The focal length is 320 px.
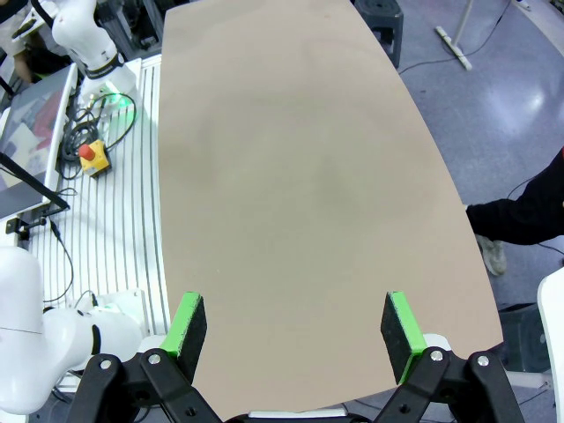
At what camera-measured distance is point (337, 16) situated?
81.0cm

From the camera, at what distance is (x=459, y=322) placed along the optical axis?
1.650ft

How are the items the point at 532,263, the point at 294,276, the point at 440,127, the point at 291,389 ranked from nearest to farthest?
the point at 291,389 → the point at 294,276 → the point at 532,263 → the point at 440,127

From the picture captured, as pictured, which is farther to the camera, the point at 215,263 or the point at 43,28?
the point at 43,28

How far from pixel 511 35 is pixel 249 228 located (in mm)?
3117

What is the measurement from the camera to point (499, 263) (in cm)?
135.9

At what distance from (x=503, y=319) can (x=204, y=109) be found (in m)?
1.26

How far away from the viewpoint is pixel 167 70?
0.76 m

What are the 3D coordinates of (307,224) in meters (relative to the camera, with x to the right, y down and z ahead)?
(0.043, 0.010, 0.587)

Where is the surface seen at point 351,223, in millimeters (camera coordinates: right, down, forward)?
(125, 8, 583)

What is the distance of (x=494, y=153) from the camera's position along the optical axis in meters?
1.62

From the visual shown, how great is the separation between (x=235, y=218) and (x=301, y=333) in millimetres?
243

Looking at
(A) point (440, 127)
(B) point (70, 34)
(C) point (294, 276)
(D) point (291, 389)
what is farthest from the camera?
(A) point (440, 127)

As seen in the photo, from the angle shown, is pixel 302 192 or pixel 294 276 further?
pixel 302 192

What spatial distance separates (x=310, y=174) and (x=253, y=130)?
0.537 feet

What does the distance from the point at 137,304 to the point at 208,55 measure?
662 millimetres

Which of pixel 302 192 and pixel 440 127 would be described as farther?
pixel 440 127

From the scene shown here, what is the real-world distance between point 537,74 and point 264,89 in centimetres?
261.8

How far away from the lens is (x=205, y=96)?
71.7cm

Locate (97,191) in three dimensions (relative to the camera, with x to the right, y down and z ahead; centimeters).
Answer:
(-53.3, -7.8, 80.9)

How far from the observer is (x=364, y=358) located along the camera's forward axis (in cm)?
49.6

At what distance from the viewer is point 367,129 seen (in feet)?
2.15

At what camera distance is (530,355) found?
84.0 cm
